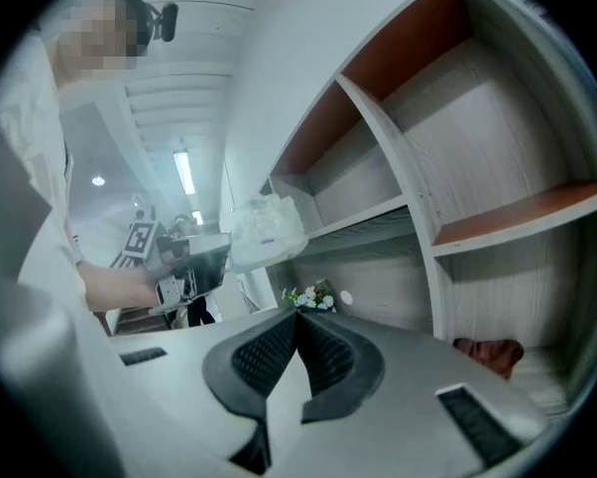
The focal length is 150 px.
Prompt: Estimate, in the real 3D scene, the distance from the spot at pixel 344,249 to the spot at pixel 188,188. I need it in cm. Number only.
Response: 288.4

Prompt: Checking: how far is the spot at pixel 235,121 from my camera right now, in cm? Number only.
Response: 105.3

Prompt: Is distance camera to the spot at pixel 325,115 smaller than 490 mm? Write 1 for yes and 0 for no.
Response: 1

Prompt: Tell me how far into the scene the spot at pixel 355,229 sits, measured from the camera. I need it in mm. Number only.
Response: 361

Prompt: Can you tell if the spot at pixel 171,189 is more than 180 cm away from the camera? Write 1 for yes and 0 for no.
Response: 1

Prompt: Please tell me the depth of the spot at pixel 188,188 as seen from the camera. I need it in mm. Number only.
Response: 2213

